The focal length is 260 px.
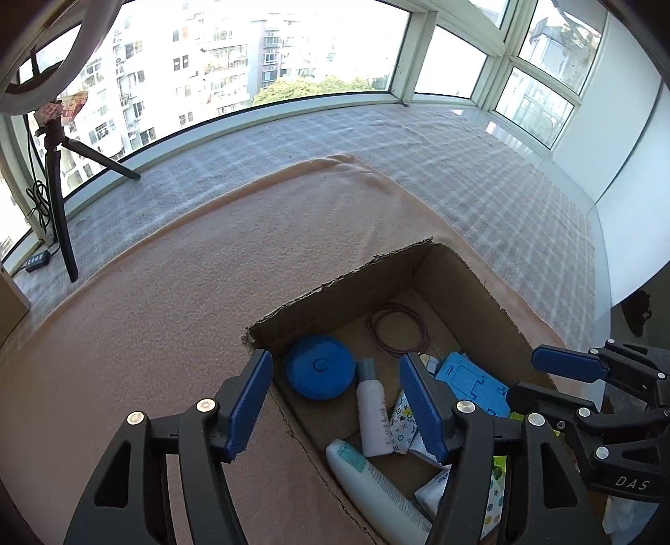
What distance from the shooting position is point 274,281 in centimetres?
23.0

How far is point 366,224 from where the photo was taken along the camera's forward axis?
0.938 feet

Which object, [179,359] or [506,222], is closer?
[179,359]

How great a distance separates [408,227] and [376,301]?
0.126 m

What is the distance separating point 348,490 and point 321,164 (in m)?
0.361

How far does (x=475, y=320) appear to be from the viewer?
192mm

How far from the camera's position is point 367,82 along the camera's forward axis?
534mm

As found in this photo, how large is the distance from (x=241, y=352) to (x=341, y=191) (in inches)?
8.82

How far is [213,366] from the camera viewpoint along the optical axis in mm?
181

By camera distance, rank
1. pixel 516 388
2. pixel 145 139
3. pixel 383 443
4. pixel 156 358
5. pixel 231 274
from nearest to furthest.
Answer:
pixel 516 388
pixel 383 443
pixel 156 358
pixel 231 274
pixel 145 139

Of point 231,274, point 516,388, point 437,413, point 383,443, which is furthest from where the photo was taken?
point 231,274

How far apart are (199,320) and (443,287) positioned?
0.691ft

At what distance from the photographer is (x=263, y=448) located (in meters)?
0.154

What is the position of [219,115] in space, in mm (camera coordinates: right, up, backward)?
(-216, 313, -369)

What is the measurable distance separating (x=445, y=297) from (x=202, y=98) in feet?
1.577

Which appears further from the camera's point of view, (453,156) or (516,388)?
(453,156)

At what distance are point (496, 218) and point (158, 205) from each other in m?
0.499

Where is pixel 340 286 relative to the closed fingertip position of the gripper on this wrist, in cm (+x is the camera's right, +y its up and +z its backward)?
(0.3, 3.3, -3.5)

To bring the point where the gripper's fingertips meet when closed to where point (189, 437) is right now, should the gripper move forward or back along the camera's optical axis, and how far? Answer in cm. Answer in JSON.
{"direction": "back", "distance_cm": 7.5}

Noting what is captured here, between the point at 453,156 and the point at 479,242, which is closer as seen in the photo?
the point at 479,242

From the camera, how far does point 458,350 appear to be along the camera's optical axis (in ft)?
0.686

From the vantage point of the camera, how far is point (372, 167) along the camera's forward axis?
36.5 centimetres

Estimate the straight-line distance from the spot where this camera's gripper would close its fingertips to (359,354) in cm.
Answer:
7.3

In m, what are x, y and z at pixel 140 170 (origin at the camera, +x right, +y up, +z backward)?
(-0.313, 0.182, -0.298)

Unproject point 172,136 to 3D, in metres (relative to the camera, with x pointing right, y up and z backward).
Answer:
(-0.284, 0.258, -0.331)

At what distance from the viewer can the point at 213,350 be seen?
0.187 metres

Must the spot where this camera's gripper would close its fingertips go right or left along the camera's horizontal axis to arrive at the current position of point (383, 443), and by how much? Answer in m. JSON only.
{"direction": "right", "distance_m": 0.030}
